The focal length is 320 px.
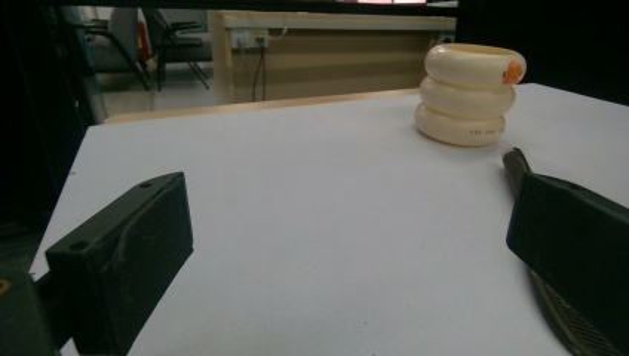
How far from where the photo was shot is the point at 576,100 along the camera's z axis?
55.9 centimetres

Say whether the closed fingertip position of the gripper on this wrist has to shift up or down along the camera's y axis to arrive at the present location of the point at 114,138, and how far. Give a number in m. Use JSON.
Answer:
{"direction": "up", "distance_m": 0.045}

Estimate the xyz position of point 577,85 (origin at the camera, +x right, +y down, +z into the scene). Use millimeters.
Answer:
(928, -328, 1125)

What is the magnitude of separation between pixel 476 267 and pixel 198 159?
0.255 m

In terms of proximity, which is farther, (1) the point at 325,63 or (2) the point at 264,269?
(1) the point at 325,63

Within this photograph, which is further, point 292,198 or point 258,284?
point 292,198

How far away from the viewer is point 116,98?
277.1 cm

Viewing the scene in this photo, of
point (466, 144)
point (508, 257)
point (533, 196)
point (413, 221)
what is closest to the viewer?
point (533, 196)

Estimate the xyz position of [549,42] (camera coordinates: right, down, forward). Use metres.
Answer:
(0.872, -0.504, 1.184)

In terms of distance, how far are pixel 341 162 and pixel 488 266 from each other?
162mm

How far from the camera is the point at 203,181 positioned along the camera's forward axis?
278mm

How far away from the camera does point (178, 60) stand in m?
3.324

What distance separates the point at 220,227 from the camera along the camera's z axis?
0.226 meters

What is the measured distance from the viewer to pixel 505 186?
11.61 inches

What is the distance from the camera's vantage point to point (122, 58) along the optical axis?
2.832 m

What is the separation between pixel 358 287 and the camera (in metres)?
0.186

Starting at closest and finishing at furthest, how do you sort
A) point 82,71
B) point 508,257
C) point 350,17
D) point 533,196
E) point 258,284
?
1. point 533,196
2. point 258,284
3. point 508,257
4. point 82,71
5. point 350,17

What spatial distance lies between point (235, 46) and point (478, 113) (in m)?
1.372

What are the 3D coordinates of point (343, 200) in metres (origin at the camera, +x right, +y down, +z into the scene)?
(0.024, 0.019, 0.262)

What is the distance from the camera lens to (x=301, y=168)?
1.012ft

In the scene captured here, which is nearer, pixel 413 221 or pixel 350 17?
pixel 413 221

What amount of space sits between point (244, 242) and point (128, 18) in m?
3.676

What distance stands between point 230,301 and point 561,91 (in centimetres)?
71.5

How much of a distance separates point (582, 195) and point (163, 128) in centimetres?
39.5

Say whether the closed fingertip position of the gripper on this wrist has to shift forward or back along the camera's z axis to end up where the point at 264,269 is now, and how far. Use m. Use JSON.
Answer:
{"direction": "forward", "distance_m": 0.083}

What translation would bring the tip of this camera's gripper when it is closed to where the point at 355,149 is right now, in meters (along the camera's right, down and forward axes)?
(0.035, -0.034, 0.241)

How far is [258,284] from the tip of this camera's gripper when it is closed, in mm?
102
